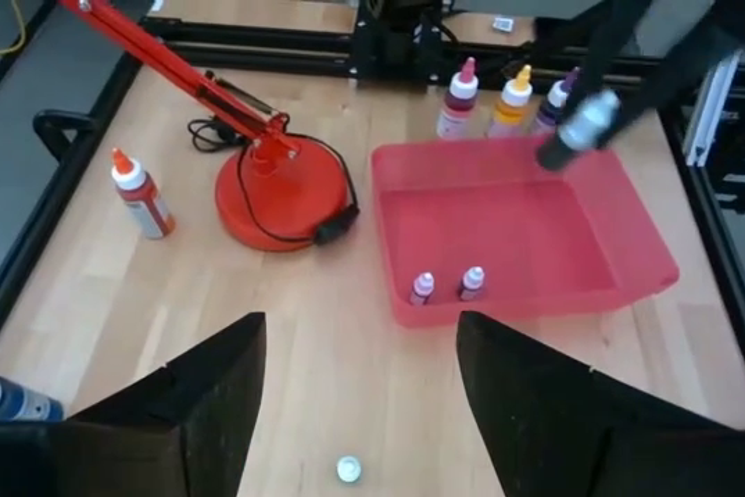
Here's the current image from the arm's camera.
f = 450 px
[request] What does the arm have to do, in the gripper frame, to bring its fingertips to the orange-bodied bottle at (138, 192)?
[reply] 19.1cm left, 3.5cm down, 32.5cm forward
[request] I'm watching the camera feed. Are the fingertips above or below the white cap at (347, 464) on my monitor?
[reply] above
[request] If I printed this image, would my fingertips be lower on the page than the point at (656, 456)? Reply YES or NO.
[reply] NO
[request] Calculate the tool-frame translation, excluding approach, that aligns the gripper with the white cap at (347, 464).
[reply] 0.6cm right, 21.7cm down
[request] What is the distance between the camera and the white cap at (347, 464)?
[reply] 34.8cm
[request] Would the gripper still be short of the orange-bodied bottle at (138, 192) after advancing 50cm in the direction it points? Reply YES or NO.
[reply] NO
